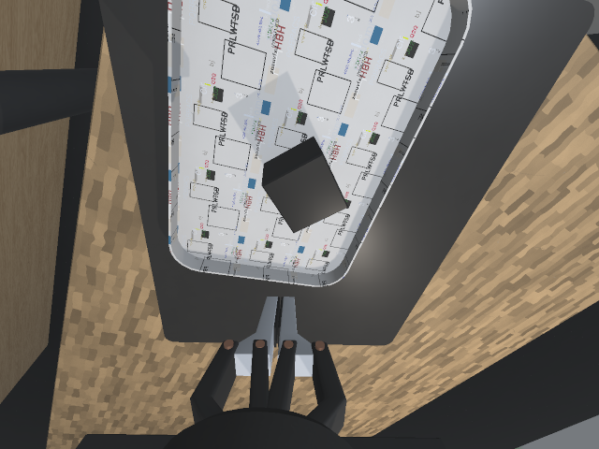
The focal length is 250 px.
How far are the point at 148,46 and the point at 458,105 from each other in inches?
10.63

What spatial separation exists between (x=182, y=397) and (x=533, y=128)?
2.261 ft

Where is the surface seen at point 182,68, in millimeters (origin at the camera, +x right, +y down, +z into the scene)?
(-93, -124, 197)

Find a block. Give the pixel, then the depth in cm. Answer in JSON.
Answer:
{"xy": [302, 185], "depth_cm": 20.1}

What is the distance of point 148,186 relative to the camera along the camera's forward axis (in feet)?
0.82

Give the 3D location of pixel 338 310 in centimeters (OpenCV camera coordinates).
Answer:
(6.0, 13.3, 38.3)

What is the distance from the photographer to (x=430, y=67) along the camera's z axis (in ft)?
0.69

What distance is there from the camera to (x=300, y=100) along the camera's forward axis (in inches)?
8.52

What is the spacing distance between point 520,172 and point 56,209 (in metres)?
1.24

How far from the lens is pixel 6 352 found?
934mm

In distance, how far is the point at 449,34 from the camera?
0.20 m

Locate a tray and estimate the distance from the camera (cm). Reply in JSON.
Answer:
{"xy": [284, 99], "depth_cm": 21.5}

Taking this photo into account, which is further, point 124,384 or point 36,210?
point 36,210

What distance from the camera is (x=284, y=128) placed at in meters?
0.23

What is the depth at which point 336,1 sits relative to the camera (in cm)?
18.2

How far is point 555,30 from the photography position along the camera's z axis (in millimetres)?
207

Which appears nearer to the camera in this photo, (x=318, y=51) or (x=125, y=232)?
(x=318, y=51)

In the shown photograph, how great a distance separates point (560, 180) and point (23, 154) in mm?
1072

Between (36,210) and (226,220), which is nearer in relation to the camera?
(226,220)
